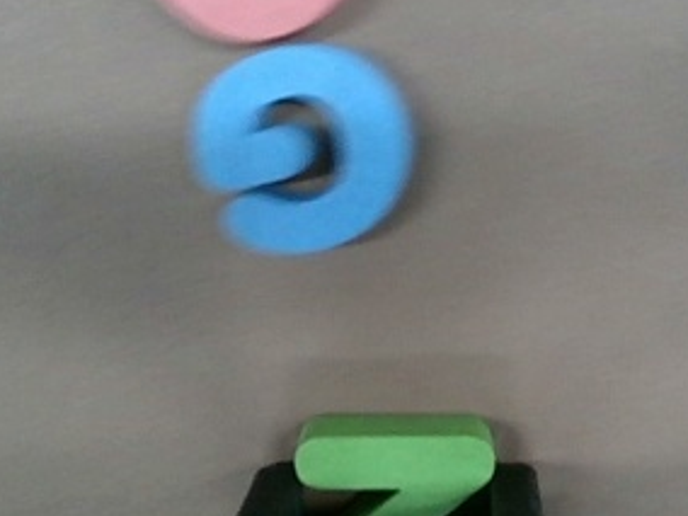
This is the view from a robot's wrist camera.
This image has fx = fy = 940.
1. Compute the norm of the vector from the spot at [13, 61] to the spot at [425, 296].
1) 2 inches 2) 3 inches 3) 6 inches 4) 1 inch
2)
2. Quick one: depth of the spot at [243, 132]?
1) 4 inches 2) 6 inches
2)
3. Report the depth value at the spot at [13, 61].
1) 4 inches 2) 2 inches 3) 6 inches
3)
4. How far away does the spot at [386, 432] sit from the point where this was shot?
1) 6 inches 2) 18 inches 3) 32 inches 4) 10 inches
1)
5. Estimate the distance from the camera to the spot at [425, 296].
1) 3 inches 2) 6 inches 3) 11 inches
2)
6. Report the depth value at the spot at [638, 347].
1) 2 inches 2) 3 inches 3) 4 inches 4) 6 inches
4)
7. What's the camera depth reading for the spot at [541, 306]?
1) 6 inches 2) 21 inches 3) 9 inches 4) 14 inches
1)
